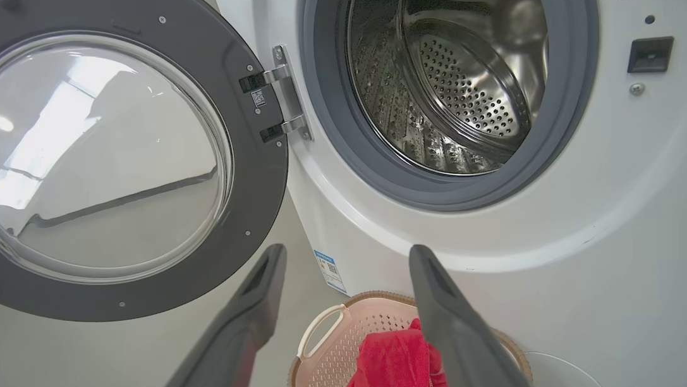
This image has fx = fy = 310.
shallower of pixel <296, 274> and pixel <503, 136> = pixel <503, 136>
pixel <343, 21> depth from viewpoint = 40 centimetres
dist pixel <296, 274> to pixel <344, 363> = 33 centimetres
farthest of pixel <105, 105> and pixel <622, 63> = pixel <105, 105>
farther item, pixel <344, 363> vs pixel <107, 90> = pixel <344, 363>
